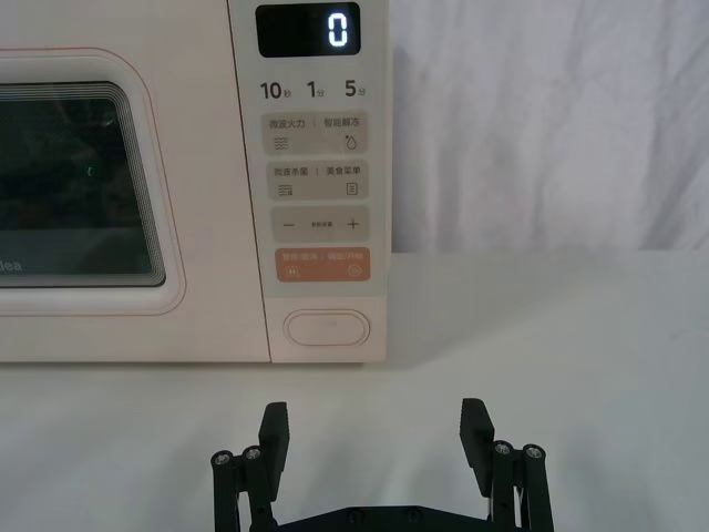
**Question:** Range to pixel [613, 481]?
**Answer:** Maybe 0.232 m.

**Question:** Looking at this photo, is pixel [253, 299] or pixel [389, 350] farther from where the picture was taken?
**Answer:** Pixel [389, 350], by depth.

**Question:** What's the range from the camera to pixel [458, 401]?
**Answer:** 0.288 m or so.

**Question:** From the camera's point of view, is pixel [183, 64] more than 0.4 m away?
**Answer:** no

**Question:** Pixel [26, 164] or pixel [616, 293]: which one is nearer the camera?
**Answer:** The closer one is pixel [26, 164].

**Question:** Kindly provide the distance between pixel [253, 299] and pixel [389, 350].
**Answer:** That's roughly 0.118 m.

